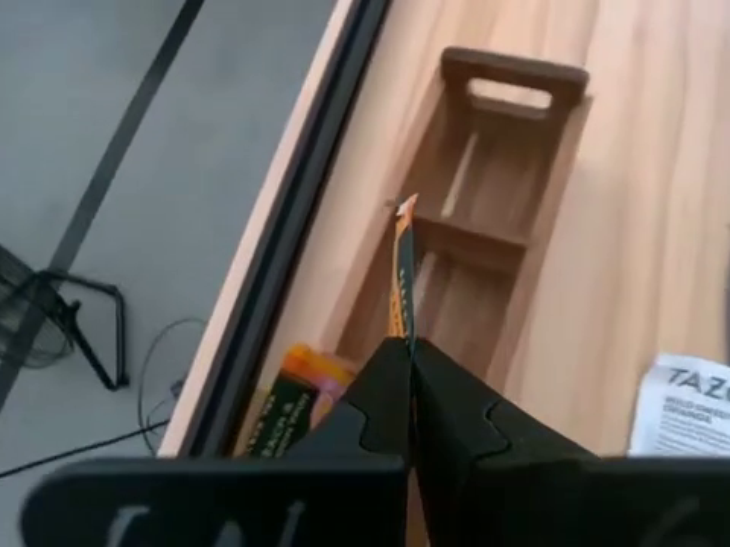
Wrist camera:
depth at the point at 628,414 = 0.223 m
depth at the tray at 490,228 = 0.217 m
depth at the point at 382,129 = 0.298 m
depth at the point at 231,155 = 1.352 m
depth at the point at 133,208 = 1.352 m
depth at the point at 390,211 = 0.227 m
